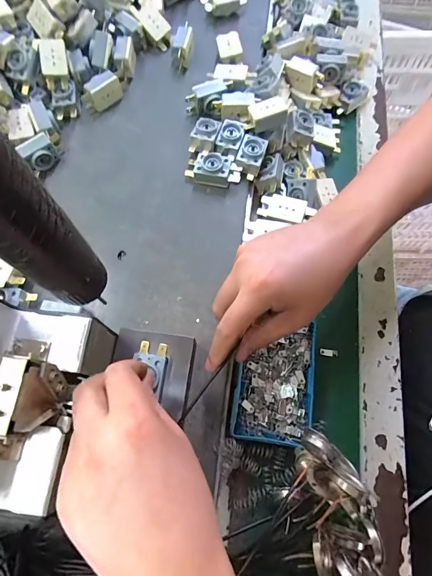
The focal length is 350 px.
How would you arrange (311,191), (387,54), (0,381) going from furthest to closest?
(387,54) > (311,191) > (0,381)

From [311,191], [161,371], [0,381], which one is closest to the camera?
[0,381]

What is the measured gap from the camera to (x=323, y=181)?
1.274ft

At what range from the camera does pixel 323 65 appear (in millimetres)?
423

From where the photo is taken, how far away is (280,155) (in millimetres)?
393

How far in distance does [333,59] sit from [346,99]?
0.049 m

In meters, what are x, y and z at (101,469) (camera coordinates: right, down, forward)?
(-0.058, 0.092, 0.178)

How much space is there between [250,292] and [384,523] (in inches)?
9.33

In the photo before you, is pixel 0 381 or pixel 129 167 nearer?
pixel 0 381

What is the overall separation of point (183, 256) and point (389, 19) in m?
1.345

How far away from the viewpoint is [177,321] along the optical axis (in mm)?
329

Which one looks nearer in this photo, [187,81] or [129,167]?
[129,167]

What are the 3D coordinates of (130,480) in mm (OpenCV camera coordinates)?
(-43, 97, 177)

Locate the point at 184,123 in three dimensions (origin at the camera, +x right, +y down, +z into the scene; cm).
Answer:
(-3.7, -19.2, 40.9)

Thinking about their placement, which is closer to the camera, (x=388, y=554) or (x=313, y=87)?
(x=388, y=554)

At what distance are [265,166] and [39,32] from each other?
0.988ft

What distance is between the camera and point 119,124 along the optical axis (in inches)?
16.24

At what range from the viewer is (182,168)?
1.261 ft

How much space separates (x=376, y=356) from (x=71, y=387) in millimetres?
281

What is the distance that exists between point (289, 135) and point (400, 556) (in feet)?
1.354

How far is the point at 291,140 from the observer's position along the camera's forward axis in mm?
393

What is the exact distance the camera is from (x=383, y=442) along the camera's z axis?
32.0 cm

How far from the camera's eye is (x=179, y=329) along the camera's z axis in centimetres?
32.7
